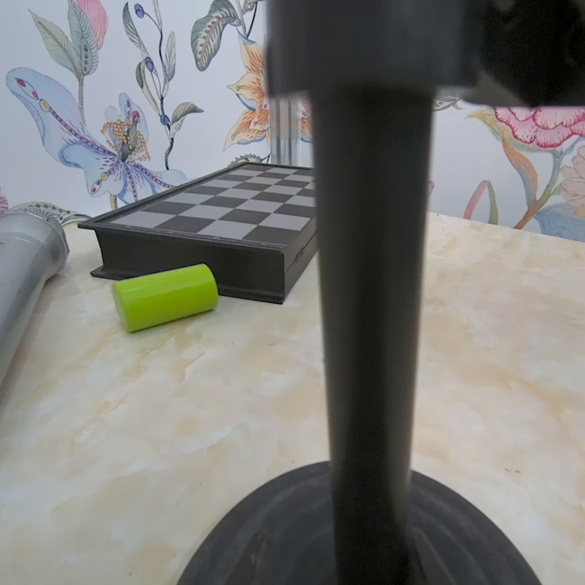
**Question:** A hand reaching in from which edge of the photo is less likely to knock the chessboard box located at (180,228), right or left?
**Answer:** right

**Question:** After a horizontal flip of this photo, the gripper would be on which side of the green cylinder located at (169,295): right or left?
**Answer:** left

